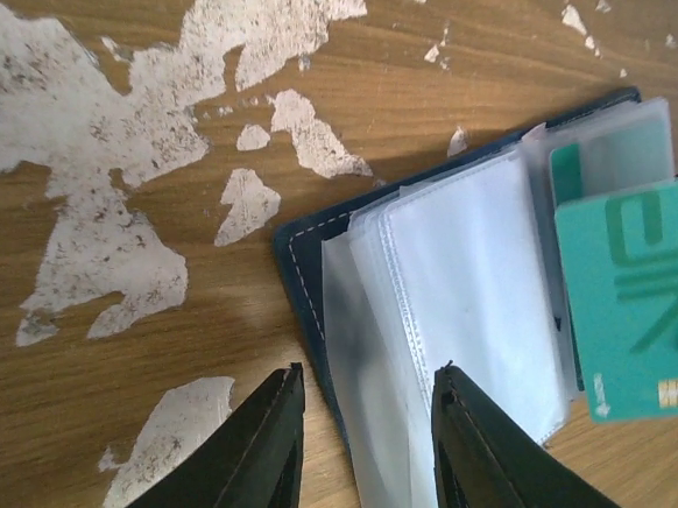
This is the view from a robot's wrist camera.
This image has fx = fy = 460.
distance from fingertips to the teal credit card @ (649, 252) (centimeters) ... 9.0
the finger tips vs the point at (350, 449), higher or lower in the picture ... higher
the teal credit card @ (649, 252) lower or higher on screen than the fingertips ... higher
